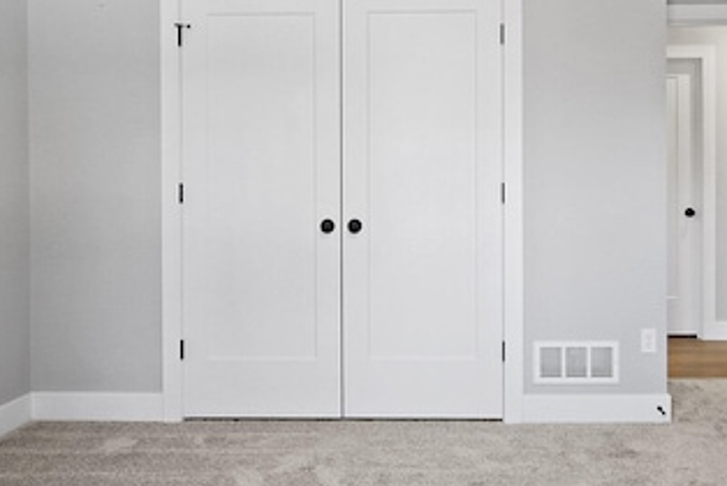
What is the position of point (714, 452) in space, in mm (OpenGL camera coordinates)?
(1454, -858, -2382)

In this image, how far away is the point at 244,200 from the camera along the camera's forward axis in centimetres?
298

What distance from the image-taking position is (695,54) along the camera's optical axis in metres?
4.09

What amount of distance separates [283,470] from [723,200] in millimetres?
3613

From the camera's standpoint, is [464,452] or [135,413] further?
[135,413]

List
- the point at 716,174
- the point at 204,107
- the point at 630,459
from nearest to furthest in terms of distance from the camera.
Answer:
the point at 630,459
the point at 204,107
the point at 716,174

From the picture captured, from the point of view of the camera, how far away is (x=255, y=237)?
118 inches

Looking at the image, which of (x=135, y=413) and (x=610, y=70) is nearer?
(x=610, y=70)

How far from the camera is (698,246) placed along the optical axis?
13.9 feet

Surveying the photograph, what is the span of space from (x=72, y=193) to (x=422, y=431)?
200 cm

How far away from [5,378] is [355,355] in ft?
5.18

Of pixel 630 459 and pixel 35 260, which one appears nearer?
pixel 630 459

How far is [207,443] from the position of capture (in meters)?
2.82

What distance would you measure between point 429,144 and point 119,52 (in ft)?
5.10

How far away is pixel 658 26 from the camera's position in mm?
2577

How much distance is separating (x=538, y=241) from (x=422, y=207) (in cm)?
57

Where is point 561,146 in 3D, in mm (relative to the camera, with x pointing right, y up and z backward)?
(943, 457, -2714)

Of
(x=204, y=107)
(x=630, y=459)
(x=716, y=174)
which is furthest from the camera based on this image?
(x=716, y=174)

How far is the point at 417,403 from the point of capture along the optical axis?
291 cm

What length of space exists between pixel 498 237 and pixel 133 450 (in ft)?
5.99

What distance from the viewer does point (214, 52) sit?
9.64 feet

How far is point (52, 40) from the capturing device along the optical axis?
3064 millimetres

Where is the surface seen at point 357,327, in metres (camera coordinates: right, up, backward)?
(0.00, -0.39, -2.94)
